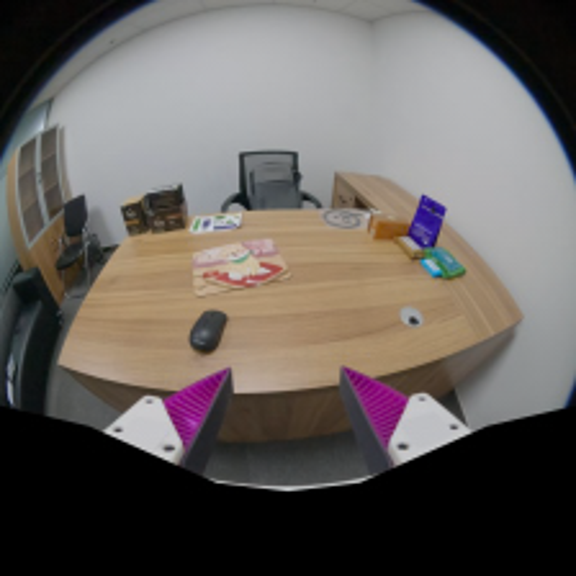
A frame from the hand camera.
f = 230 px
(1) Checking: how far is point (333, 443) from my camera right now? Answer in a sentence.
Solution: From the viewpoint of this photo, point (333, 443) is 34.9 in away.
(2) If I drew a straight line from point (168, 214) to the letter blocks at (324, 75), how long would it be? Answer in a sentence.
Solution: I'd need a view that shows the letter blocks, and this one doesn't.
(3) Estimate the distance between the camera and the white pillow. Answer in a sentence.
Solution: This image doesn't seem to have a white pillow in it.
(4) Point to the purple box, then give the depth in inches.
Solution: (430, 227), 27.7 in
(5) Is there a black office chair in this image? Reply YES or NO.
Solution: YES
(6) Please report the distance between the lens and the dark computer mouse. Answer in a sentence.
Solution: The camera is separated from the dark computer mouse by 16.5 in.
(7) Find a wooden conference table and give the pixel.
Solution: (309, 322)
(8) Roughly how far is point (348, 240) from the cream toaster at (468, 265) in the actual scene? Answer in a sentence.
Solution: I don't see the cream toaster anywhere in the frame.
